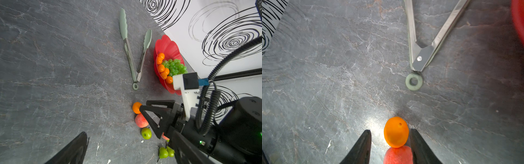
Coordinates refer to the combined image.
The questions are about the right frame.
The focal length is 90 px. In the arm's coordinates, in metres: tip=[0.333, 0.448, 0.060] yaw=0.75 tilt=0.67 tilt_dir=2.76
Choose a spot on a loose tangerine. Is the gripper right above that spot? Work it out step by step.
Loose tangerine: at (396, 132)
Where the gripper would land: (394, 127)
Error right in the picture: about 0.002 m
Error up in the picture: about -0.005 m
Picture right, in the arm's axes = (cos(yaw), sin(yaw)) = (cos(0.75), sin(0.75)) = (0.732, 0.682)
Picture up, in the arm's axes = (-sin(yaw), cos(yaw)) = (-0.682, 0.732)
Move = error right * picture right + error up * picture up = 0.002 * (0.732, 0.682) + (-0.005) * (-0.682, 0.732) = (0.005, -0.002) m
Goal = tip + move = (0.333, 0.448) + (0.005, -0.002) = (0.338, 0.446) m
Length of the move = sqrt(0.005^2 + (-0.002)^2) = 0.005 m
Lined up (within 0.02 m)? 0.005 < 0.02, so yes
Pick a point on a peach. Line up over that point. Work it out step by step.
Peach: at (398, 155)
Where the gripper would land: (394, 127)
Error right in the picture: about 0.005 m
Error up in the picture: about -0.027 m
Picture right, in the arm's axes = (cos(yaw), sin(yaw)) = (cos(0.75), sin(0.75)) = (0.732, 0.682)
Picture up, in the arm's axes = (-sin(yaw), cos(yaw)) = (-0.682, 0.732)
Move = error right * picture right + error up * picture up = 0.005 * (0.732, 0.682) + (-0.027) * (-0.682, 0.732) = (0.022, -0.016) m
Goal = tip + move = (0.333, 0.448) + (0.022, -0.016) = (0.355, 0.432) m
Length of the move = sqrt(0.022^2 + (-0.016)^2) = 0.027 m
Lined up before the move (within 0.02 m)? 0.027 >= 0.02, so no
